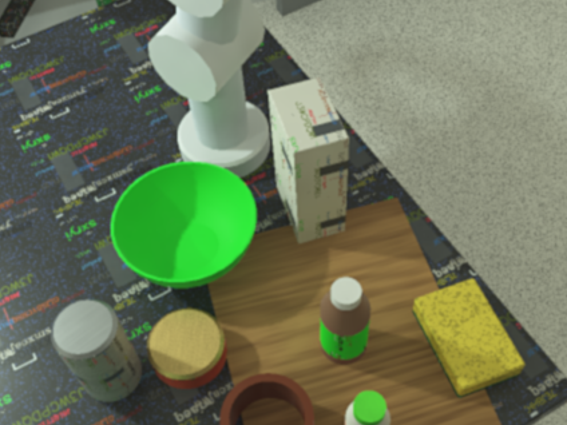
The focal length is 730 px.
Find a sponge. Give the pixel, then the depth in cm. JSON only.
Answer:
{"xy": [467, 338], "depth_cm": 77.9}

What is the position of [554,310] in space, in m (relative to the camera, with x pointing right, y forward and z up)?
(0.595, 1.602, -0.216)

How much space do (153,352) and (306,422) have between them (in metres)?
0.185

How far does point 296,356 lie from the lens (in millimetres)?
807

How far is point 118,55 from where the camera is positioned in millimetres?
1101

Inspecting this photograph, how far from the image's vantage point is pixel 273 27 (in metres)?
2.172

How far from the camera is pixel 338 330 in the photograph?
2.398 ft

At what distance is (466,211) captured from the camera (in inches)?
69.43

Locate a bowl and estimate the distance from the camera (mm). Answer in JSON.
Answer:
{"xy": [183, 223], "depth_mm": 912}

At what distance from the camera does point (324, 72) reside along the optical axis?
2055 mm

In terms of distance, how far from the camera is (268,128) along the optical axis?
961mm

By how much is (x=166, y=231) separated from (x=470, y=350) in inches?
15.29

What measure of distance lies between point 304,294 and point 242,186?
0.484 feet

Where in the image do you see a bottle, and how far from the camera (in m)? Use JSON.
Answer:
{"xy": [344, 322], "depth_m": 0.725}

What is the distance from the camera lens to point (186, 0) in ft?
2.367

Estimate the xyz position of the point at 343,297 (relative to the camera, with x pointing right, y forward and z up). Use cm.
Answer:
(5.8, 70.9, -8.3)
